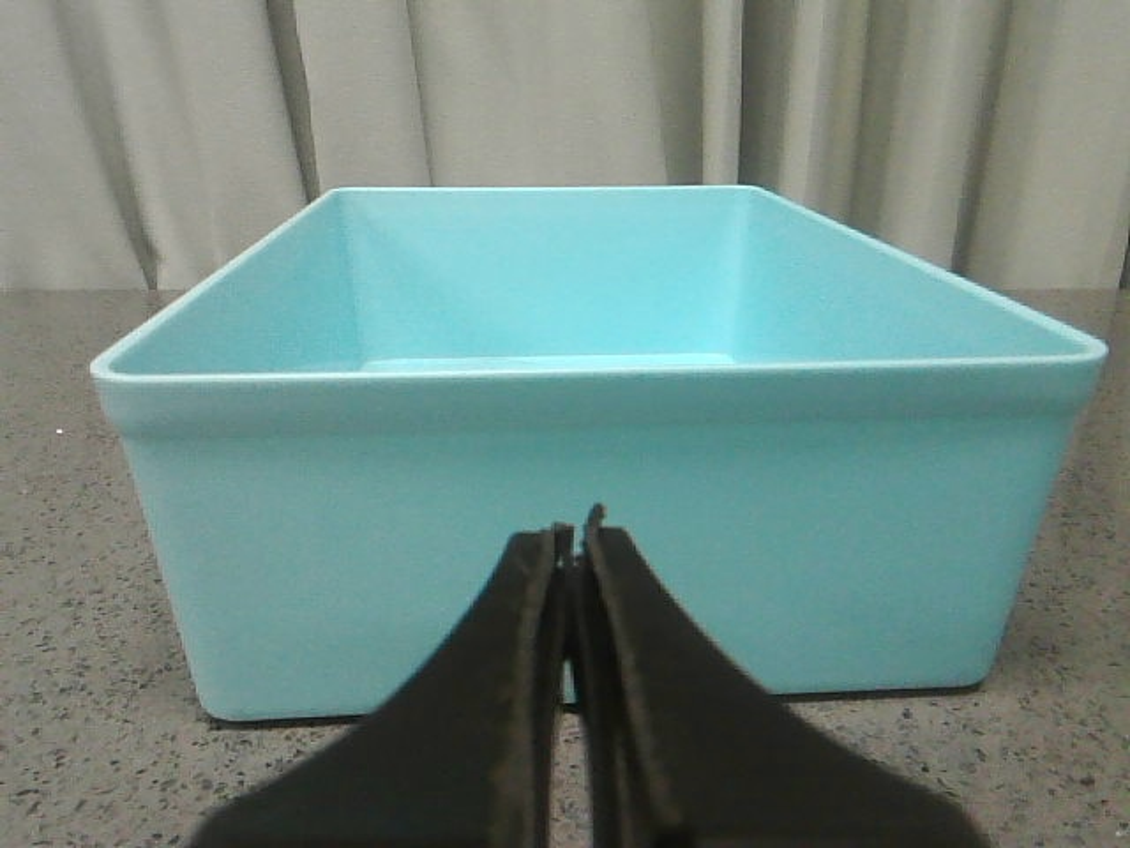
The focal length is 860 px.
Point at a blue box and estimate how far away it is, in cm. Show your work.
Position in the image: (602, 442)
Opposite edges: (130, 463), (1077, 418)
Apparent size = √((1077 − 130)² + (463 − 418)²) = 948 px
Actual size ≈ 21.9 cm
Depth = focal length × actual size ÷ apparent size = 860 × 21.9 ÷ 948 = 19.9 cm
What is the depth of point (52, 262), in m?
0.670
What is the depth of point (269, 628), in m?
0.216
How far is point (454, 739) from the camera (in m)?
0.067
